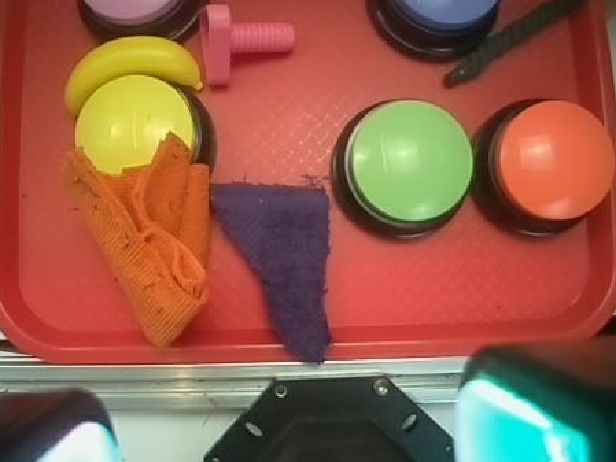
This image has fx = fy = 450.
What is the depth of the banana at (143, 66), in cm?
27.3
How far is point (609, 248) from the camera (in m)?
0.286
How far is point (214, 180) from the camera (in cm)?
28.9
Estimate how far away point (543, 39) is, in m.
0.298
